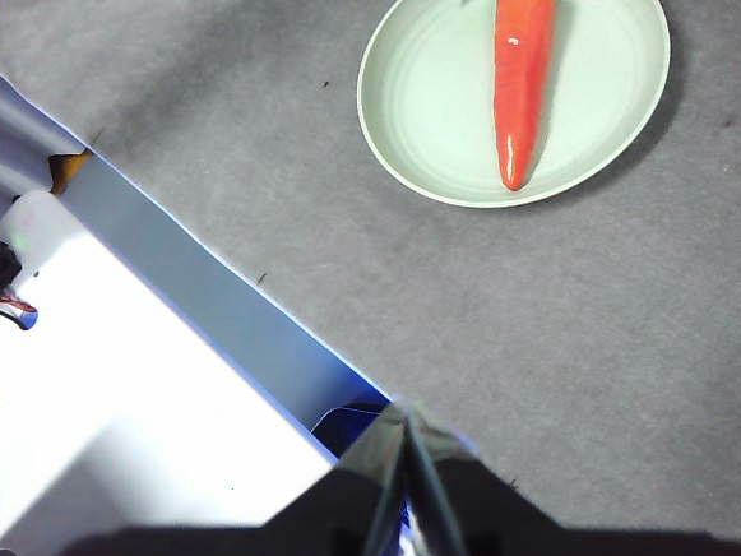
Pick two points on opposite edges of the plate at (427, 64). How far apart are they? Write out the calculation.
Physical size ≈ 19.3 cm
Edges: (357, 103), (656, 103)
Size in the image = 656 - 357 = 299 px
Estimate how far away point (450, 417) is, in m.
0.345
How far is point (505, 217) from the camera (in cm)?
37.2
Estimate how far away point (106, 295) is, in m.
0.451
